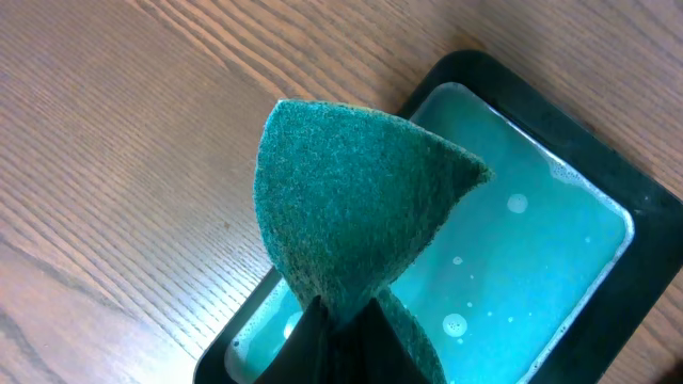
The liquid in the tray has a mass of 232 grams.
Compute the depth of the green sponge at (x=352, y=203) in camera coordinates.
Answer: From the lens, the green sponge at (x=352, y=203) is about 9.1 cm away.
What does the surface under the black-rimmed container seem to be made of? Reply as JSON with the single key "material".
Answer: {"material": "wood"}
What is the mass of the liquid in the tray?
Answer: 232 grams
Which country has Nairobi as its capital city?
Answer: Nairobi is the capital of Kenya.
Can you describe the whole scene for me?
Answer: A dark gripper is pinching a green, rough-textured pad, seen from above. Beneath it is a black-rimmed tray holding a bluish-green liquid with a few bubbles. The tray rests on a brown surface with a visible wood grain.
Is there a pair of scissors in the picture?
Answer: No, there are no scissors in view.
